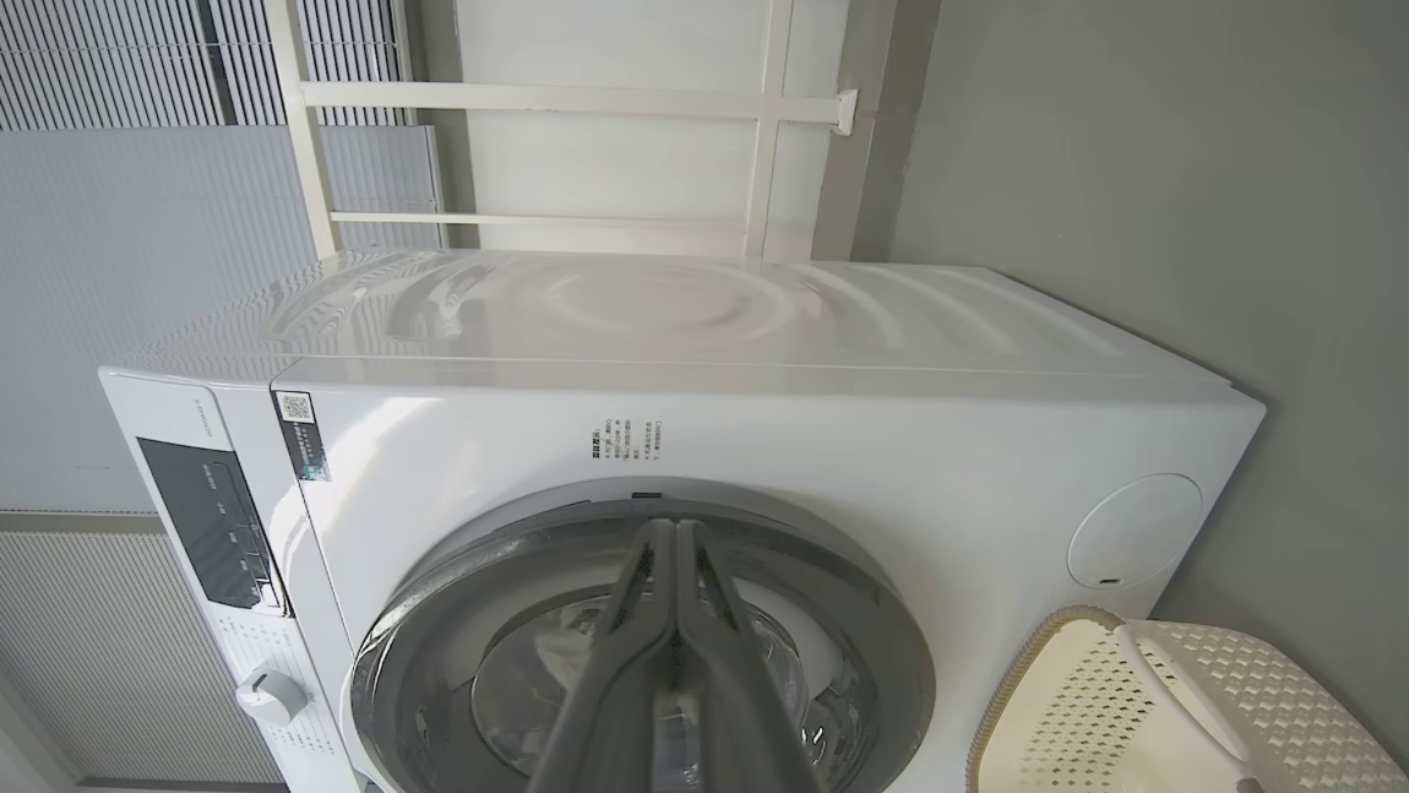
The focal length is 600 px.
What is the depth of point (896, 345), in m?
0.47
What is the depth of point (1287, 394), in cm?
39.6
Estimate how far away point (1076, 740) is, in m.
0.51
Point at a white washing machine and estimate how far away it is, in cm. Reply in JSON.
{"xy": [420, 427], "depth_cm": 38.8}
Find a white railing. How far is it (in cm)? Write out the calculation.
Pixel: (763, 106)
Edge pixels: (289, 128), (850, 128)
Size in the image = 850 − 289 = 561 px
Actual size ≈ 92.0 cm
Distance = focal length × actual size ÷ size in the image = 600 × 92.0 ÷ 561 = 98.4 cm
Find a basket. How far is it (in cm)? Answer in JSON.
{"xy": [1173, 761], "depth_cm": 48.0}
